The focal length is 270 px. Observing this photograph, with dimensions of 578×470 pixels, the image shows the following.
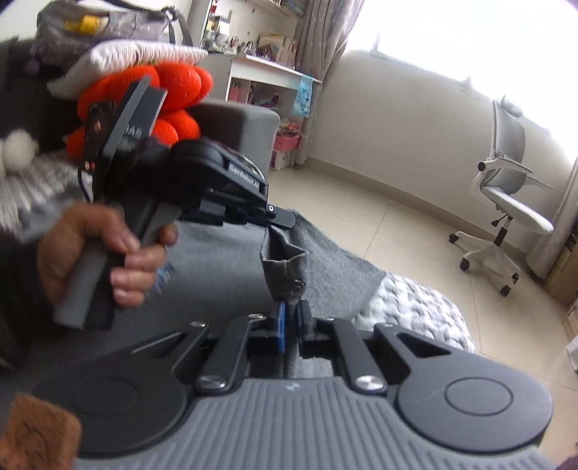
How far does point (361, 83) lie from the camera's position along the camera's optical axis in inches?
68.20

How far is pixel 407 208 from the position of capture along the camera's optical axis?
187.9cm

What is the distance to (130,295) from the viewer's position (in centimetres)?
15.0

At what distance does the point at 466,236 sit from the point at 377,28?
65.95 inches

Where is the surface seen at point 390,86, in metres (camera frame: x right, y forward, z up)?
(0.738, 1.651, 1.125)

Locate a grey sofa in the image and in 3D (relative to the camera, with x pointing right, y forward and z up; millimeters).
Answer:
(238, 126), at (-135, 643, 292)

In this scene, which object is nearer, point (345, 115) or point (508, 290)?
point (508, 290)

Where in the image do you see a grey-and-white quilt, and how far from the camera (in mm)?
(415, 307), 279 mm

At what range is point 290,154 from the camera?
6.604ft

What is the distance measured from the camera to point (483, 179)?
116.9cm

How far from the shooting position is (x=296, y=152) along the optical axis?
6.707 ft

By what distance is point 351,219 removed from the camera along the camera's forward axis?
4.842ft

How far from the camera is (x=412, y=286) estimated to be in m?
0.33

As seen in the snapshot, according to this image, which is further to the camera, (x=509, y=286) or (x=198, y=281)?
(x=509, y=286)

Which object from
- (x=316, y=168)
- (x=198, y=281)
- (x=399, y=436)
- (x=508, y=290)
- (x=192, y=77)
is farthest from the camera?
(x=316, y=168)

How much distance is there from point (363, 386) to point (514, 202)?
1581 millimetres

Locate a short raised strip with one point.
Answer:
[285,263]

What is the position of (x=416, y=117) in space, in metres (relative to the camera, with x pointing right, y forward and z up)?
(0.920, 1.660, 0.892)

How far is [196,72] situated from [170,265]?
529 millimetres

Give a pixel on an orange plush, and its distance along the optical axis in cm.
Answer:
[169,105], 53.0 cm

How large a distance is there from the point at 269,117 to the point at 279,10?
151.0cm
